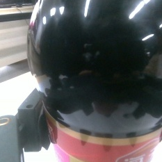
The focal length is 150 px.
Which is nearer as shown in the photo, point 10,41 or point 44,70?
point 44,70

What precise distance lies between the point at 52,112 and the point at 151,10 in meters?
0.05

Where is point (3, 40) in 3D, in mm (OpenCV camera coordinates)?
(-695, -361, 1368)

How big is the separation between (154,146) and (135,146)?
1.3cm

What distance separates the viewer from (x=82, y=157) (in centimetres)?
7.0

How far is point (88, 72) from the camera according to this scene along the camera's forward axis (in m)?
0.05

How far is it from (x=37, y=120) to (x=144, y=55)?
59mm

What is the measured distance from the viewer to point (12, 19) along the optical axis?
1.03 meters

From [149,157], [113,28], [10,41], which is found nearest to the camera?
[113,28]

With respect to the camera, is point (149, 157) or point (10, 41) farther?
point (10, 41)

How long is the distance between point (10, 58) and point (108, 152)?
1600mm

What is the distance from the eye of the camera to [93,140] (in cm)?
6.3

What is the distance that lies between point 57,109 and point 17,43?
1.60 m

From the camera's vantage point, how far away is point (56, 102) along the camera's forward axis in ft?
0.20

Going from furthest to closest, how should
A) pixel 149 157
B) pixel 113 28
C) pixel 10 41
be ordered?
pixel 10 41
pixel 149 157
pixel 113 28

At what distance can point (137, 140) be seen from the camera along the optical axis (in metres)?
0.06

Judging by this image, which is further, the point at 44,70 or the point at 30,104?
the point at 30,104

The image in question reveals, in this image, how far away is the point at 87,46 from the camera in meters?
0.05

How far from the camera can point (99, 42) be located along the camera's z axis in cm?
4.6

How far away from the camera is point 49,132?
8.2 cm

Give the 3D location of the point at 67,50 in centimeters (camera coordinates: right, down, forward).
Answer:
(-0.4, -1.0, 4.9)

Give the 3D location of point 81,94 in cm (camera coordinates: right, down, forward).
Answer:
(0.0, 0.5, 5.4)
